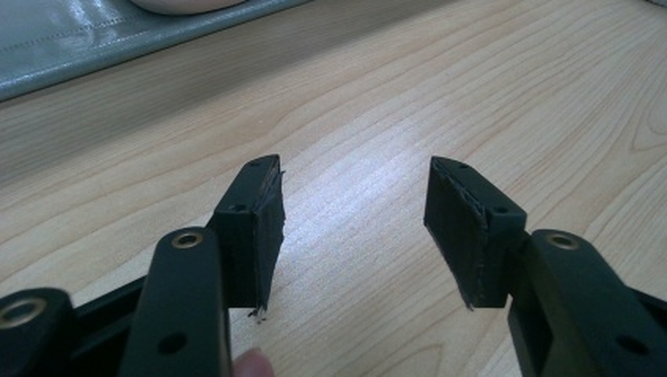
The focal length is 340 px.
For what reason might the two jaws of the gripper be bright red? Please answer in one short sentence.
The two jaws of the gripper are black, not bright red.

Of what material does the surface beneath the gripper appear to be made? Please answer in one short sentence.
It appears to be made of wood or a wood-effect laminate.

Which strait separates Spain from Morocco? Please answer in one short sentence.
The Strait of Gibraltar separates Spain from Morocco.

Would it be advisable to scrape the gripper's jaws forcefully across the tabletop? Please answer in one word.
No

As seen in the photo, which lies farther from the camera: the pale tabletop near (378, 102) or pixel (340, 234)?
The pale tabletop near (378, 102).

